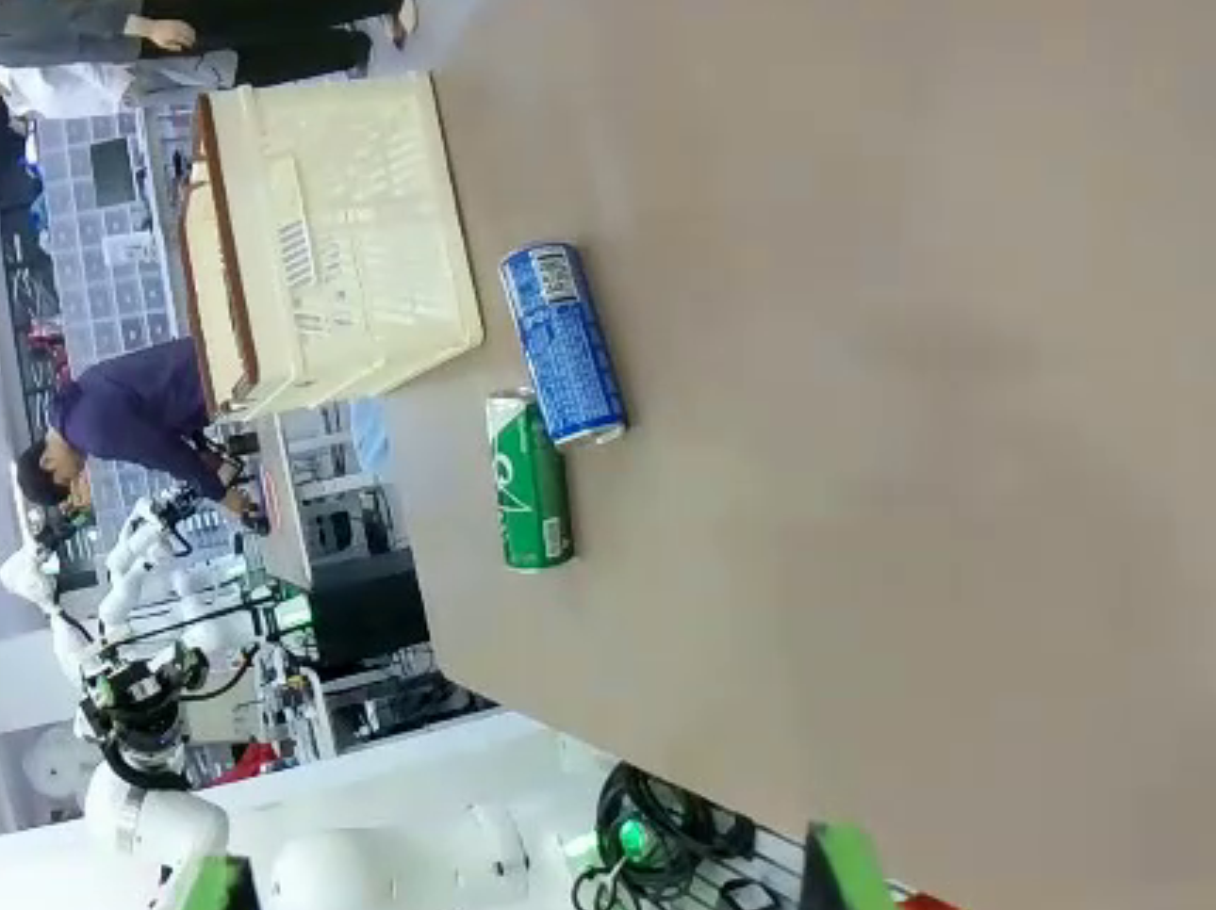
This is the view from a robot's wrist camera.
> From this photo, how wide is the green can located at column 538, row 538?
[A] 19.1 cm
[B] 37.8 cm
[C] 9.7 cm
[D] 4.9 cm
D
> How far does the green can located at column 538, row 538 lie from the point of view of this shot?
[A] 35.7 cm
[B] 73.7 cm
B
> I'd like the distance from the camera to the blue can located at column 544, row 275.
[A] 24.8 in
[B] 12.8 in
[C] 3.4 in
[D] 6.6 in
A
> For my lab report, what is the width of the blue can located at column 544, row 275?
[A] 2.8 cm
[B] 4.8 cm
B
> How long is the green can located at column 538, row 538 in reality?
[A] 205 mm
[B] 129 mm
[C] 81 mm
B
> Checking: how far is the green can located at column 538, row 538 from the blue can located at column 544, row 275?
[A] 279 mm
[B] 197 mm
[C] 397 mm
B
